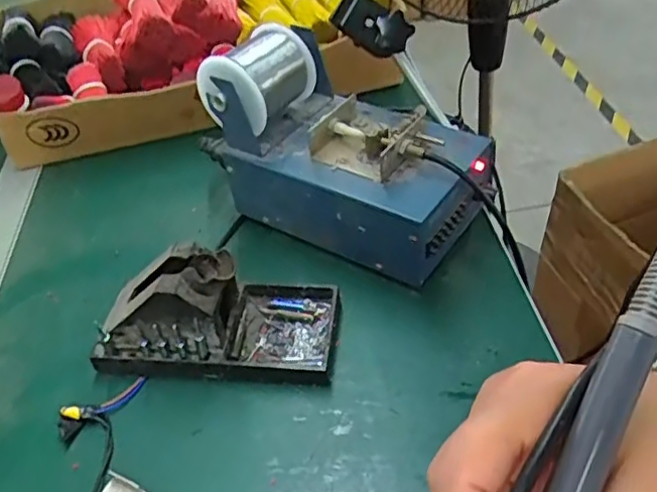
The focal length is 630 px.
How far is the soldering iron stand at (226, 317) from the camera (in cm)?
42.8
